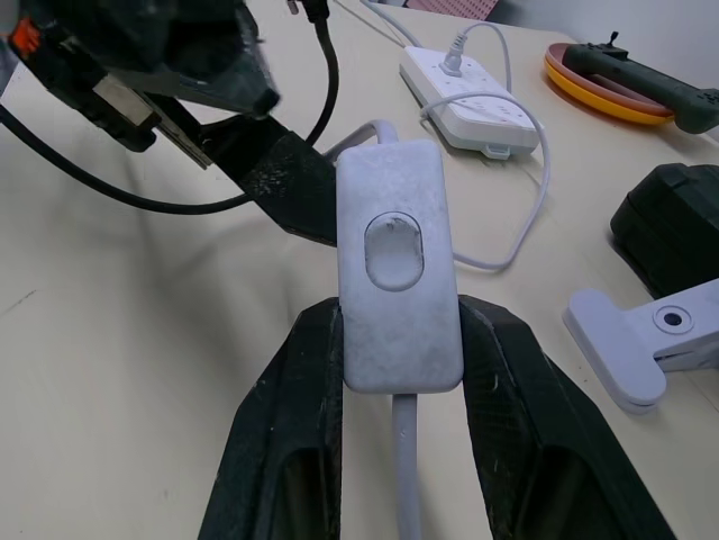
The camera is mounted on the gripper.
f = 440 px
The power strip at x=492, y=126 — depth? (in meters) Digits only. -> 0.36
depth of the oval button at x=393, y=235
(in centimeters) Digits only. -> 9
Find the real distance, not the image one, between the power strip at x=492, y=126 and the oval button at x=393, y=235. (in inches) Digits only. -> 12
